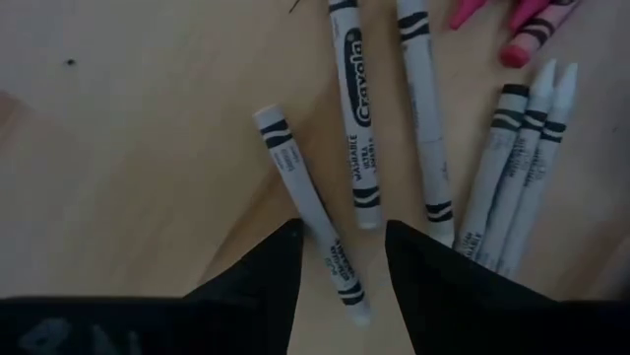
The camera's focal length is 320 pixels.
Scanning the photo from the right edge inward, does the pink crayon at pixel column 538, row 29 show up later than the white crayon at pixel column 281, row 143?
A) no
B) yes
Answer: A
If this image were shown on a transparent display and viewed from its front, is the grey-white crayon at pixel column 416, row 35 to the left or right of the white crayon at pixel column 281, row 143?
A) right
B) left
Answer: A
If this photo were rotated 180 degrees, which would then sit nearer the top edge, the white crayon at pixel column 281, row 143 or the pink crayon at pixel column 538, row 29?
A) the pink crayon
B) the white crayon
Answer: B
Viewing this image upside down (turned, not mirrored), which side of the pink crayon at pixel column 538, row 29 is the grey-white crayon at pixel column 416, row 35 on, left or right?
A) right
B) left
Answer: A
To drag a selection box from the center of the pink crayon at pixel column 538, row 29 to the center of the white crayon at pixel column 281, row 143 in top-origin pixel coordinates, would the y displacement be negative or positive?
A) negative
B) positive
Answer: B
